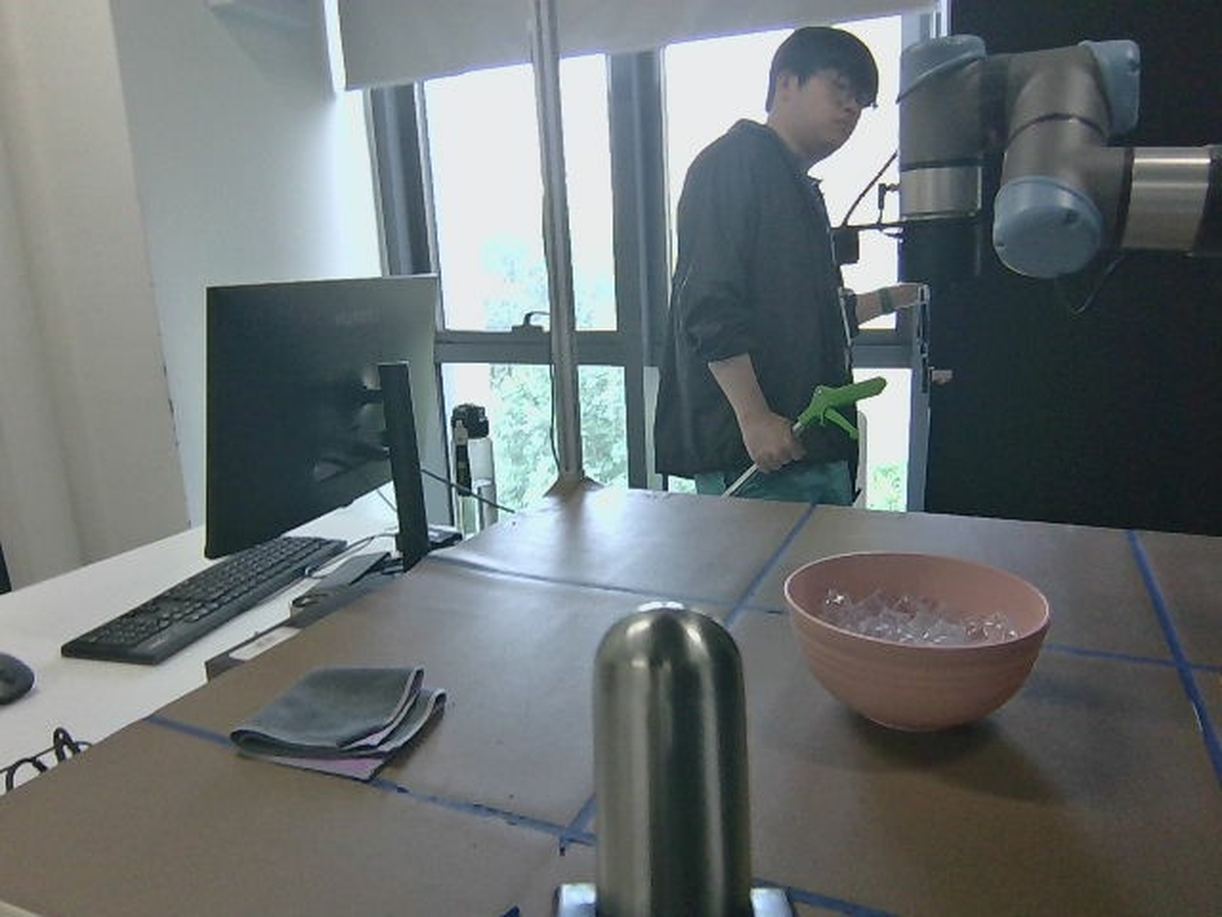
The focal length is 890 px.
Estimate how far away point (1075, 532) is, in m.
1.12
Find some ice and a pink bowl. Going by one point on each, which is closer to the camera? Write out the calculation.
Ice: at (902, 619), depth ≈ 74.2 cm
Pink bowl: at (905, 686), depth ≈ 62.2 cm
Depths: 62.2 < 74.2
Closer to the camera: pink bowl
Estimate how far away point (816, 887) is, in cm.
52.1
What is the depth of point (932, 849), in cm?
55.1
